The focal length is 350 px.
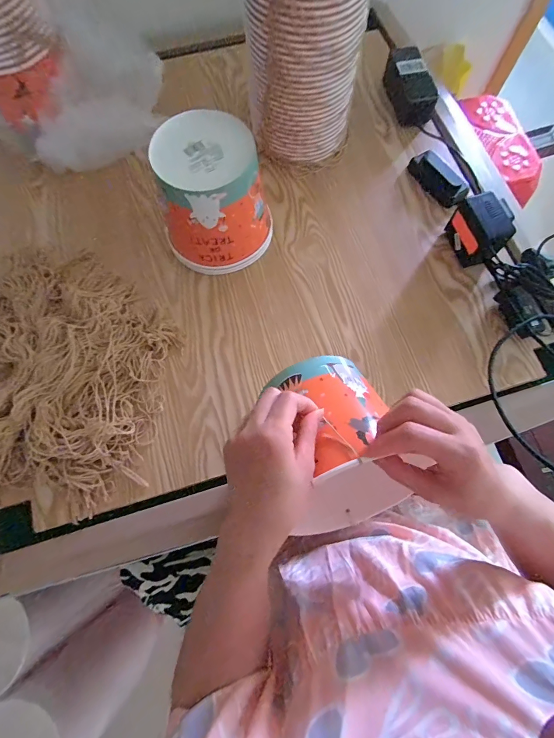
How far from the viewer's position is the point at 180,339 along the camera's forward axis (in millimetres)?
503

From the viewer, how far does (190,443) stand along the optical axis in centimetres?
46.6

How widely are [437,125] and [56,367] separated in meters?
0.76

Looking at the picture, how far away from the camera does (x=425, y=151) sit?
590 millimetres

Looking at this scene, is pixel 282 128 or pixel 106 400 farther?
pixel 282 128

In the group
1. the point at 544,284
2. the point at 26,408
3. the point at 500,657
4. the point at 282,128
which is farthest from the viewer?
the point at 282,128

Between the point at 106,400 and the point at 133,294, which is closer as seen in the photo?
the point at 106,400

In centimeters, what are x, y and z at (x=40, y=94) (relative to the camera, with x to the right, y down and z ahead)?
(-35.7, -41.5, 52.5)

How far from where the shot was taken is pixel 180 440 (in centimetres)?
46.6

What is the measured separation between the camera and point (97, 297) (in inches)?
18.84

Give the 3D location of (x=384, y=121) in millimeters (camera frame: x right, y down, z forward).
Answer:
(197, -453, 637)

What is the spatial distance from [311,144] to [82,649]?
965 millimetres

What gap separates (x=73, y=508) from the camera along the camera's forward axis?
43.5 cm

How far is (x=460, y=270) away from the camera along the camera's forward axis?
531mm

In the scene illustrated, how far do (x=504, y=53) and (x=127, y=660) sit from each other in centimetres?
189.3

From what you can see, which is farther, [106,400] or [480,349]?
[480,349]

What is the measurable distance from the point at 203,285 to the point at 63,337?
0.666ft

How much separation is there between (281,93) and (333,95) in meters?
0.08

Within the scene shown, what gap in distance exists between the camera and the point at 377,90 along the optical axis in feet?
2.15

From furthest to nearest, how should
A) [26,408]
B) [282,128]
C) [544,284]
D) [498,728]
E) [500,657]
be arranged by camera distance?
[282,128], [544,284], [26,408], [500,657], [498,728]

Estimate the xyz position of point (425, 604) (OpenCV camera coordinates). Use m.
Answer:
(0.129, 0.205, 0.303)

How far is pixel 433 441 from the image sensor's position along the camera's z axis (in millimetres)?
249

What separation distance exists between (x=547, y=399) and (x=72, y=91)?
34.07 inches
